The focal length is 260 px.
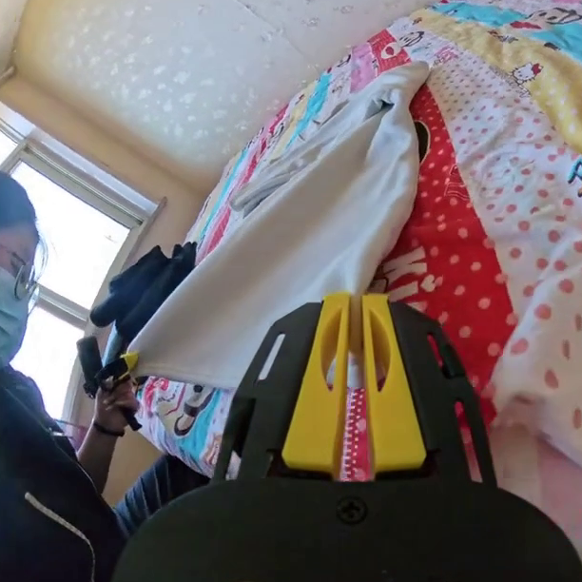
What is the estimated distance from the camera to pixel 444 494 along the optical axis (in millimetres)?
38

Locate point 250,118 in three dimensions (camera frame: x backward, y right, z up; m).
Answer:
(-1.369, -0.274, 0.986)

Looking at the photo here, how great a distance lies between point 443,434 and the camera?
54 mm

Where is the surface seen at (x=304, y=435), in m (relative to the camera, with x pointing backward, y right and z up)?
(-0.063, 0.002, -0.037)

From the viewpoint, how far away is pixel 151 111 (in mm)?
1382

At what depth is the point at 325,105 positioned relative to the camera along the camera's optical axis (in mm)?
714

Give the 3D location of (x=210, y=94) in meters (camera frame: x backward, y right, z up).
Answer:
(-1.270, -0.509, 1.099)

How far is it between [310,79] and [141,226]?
144.9cm

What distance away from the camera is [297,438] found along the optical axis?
6.3cm

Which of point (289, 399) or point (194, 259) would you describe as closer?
point (289, 399)

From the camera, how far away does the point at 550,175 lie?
109 millimetres

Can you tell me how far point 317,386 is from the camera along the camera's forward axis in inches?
2.97

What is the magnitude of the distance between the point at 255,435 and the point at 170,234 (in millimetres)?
1871

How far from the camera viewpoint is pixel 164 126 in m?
1.476

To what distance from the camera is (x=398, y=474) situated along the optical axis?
0.052 m

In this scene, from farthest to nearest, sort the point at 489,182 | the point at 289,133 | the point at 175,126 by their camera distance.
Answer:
the point at 175,126 → the point at 289,133 → the point at 489,182

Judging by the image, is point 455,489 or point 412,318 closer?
point 455,489

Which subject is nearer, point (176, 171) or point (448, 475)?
point (448, 475)

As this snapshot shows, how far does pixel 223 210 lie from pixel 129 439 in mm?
1253

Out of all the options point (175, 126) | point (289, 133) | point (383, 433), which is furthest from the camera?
point (175, 126)

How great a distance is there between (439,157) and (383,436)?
0.784 ft
